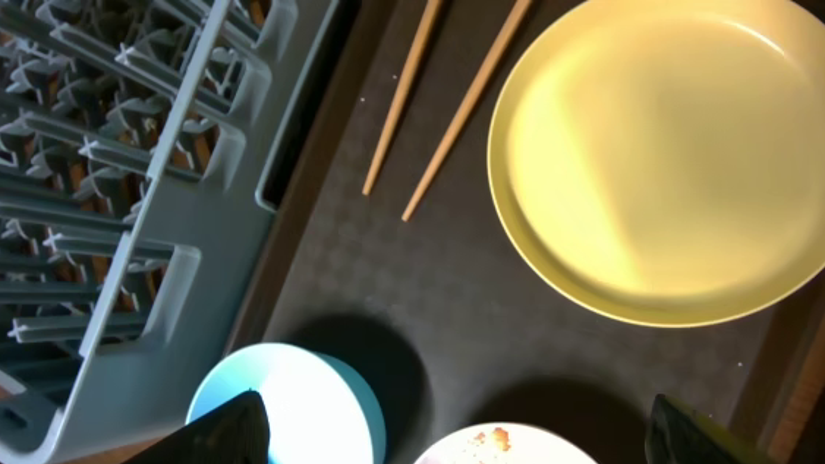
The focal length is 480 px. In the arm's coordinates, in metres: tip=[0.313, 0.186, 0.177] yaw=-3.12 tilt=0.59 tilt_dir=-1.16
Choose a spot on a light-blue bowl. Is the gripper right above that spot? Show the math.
Light-blue bowl: at (324, 410)
Going straight down, the gripper lands at: (533, 357)
Error right in the picture ≈ -0.128 m
Error up in the picture ≈ -0.035 m
Picture right, in the arm's axes = (cos(yaw), sin(yaw)) = (cos(-3.12), sin(-3.12)) = (-1.000, -0.022)
Picture up, in the arm's axes = (-sin(yaw), cos(yaw)) = (0.022, -1.000)
Move = error right · picture right + error up · picture up = -0.128 · (-1.000, -0.022) + (-0.035) · (0.022, -1.000) = (0.127, 0.038) m
New position = tip + move = (0.313, 0.186) + (0.127, 0.038) = (0.440, 0.224) m
Distance to move = √(0.127² + 0.038²) = 0.133 m
Lined up (within 0.02 m)? 0.133 ≥ 0.02, so no
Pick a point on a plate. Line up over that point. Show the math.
Plate: at (685, 139)
Going straight down, the gripper lands at: (533, 357)
Error right in the picture ≈ 0.085 m
Error up in the picture ≈ 0.119 m
Picture right, in the arm's axes = (cos(yaw), sin(yaw)) = (cos(-3.12), sin(-3.12)) = (-1.000, -0.022)
Picture up, in the arm's axes = (-sin(yaw), cos(yaw)) = (0.022, -1.000)
Move = error right · picture right + error up · picture up = 0.085 · (-1.000, -0.022) + 0.119 · (0.022, -1.000) = (-0.082, -0.121) m
New position = tip + move = (0.313, 0.186) + (-0.082, -0.121) = (0.231, 0.065) m
Distance to move = √((-0.082)² + (-0.121)²) = 0.146 m
Lined up to begin with (within 0.02 m)? 0.146 ≥ 0.02, so no
